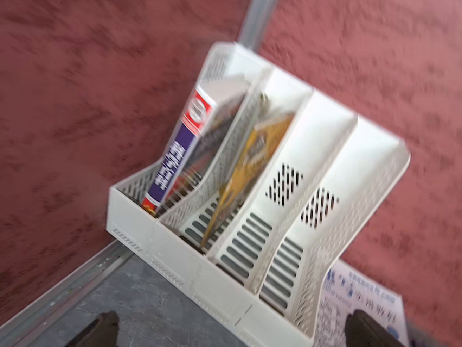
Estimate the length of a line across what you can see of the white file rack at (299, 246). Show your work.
Actual size: about 36.5 cm
Edge pixels: (192, 299), (314, 89)
Size in the image = sqrt((314 - 192)^2 + (299 - 89)^2) = 243 px
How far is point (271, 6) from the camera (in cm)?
39.7
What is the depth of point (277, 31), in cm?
42.2
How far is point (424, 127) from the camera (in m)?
0.386
